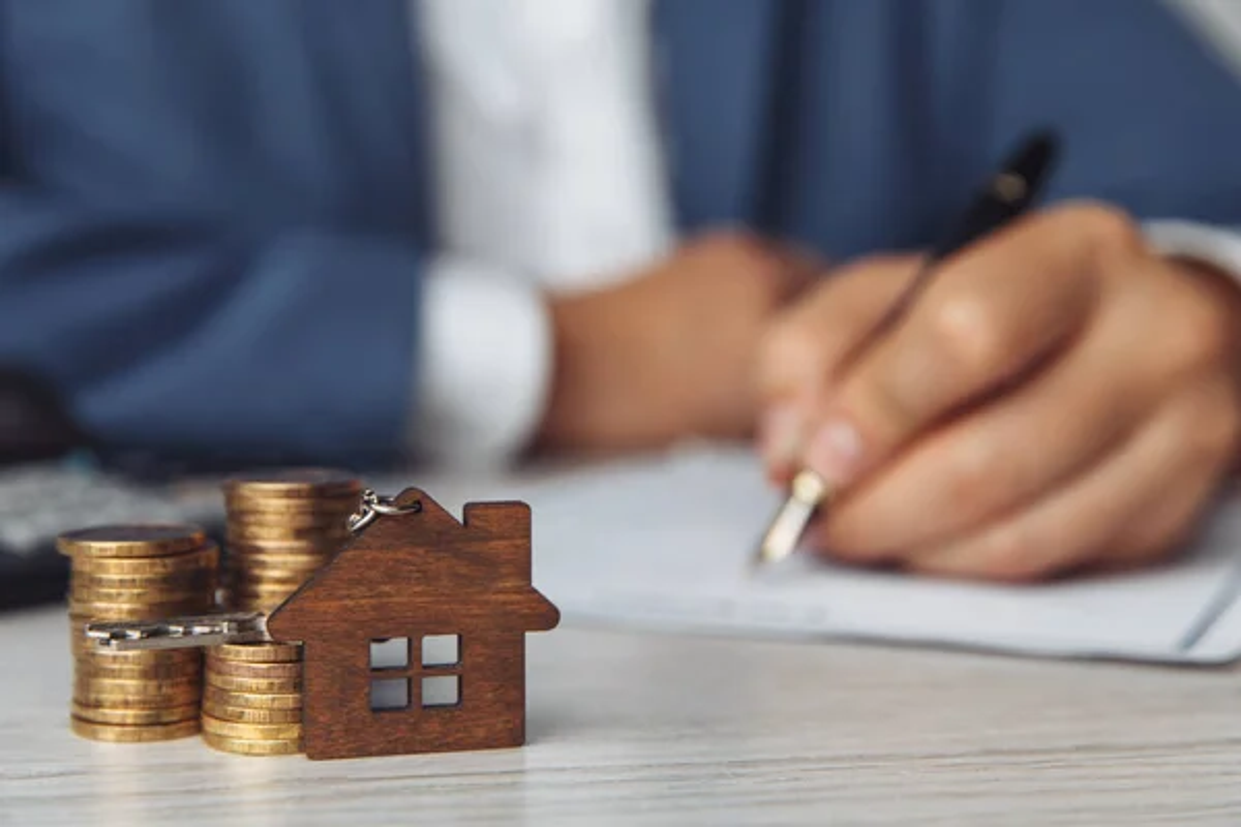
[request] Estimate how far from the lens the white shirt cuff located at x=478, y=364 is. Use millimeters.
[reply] 716 mm
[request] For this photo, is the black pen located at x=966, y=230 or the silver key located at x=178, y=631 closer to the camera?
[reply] the silver key
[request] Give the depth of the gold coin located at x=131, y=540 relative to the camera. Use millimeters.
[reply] 365 mm
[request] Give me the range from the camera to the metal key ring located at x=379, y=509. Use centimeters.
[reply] 35.3 cm
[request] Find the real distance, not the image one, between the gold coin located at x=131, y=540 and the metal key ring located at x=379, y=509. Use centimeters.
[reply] 4.2 cm
